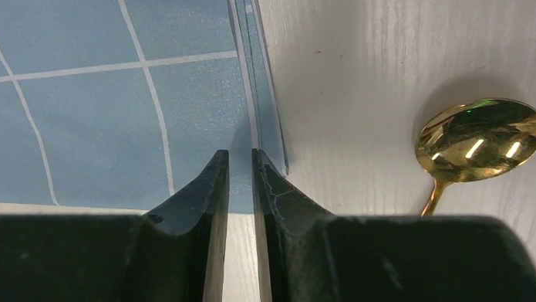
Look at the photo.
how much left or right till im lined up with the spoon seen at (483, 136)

right by 8.5 cm

